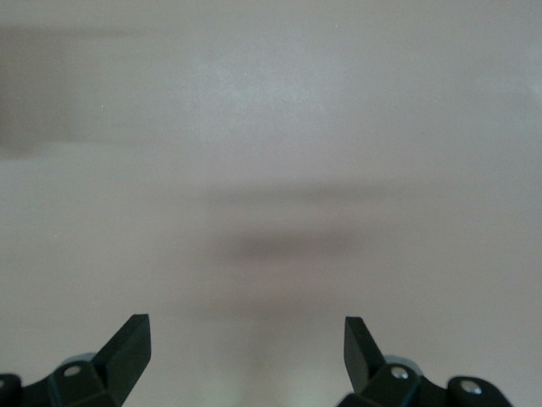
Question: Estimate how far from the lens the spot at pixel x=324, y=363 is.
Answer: 63.5cm

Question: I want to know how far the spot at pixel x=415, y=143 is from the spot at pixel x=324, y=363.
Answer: 44.0cm

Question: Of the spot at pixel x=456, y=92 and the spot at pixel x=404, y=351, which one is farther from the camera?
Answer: the spot at pixel x=404, y=351

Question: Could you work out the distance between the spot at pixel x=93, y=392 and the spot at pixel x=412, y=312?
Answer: 61.9cm

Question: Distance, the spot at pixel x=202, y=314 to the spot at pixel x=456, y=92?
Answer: 58.3cm

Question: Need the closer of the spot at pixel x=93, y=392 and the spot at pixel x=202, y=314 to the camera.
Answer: the spot at pixel x=93, y=392

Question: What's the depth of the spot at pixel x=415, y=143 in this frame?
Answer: 55.0cm

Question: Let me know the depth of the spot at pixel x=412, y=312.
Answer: 61.2cm

